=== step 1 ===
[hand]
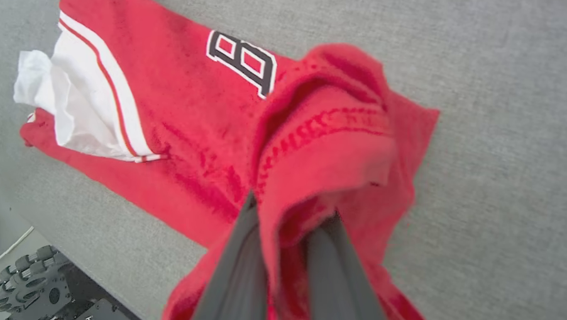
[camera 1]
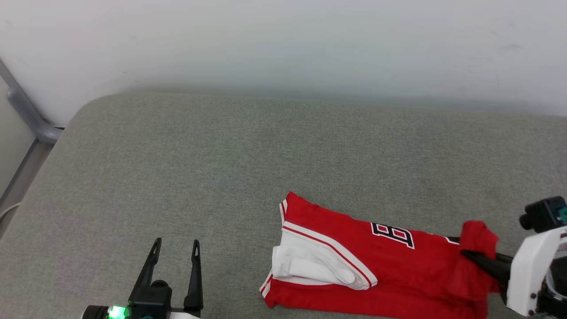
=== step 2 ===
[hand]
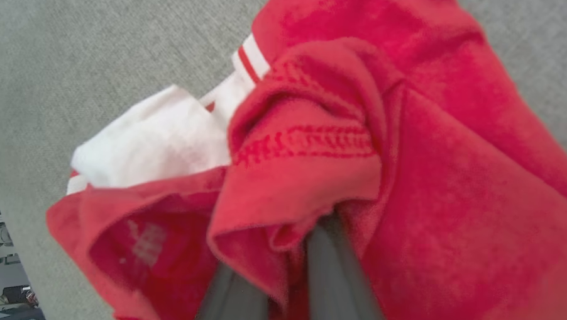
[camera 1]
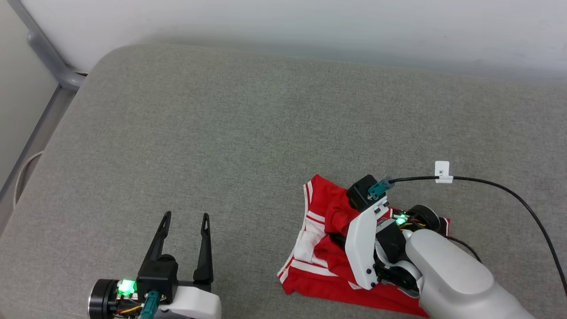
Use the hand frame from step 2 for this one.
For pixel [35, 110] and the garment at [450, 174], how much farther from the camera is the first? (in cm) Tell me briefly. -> Approximately 6.9 centimeters.
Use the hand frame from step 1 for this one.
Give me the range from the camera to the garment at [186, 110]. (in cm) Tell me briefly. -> 20.6 centimeters, roughly.
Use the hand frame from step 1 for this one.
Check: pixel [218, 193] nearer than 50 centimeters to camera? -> yes
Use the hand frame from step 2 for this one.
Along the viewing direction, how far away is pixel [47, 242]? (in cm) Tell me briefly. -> It's roughly 14.6 centimeters from the lens.
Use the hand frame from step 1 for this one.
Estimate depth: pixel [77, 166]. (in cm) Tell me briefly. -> Estimated at 24.8 centimeters.
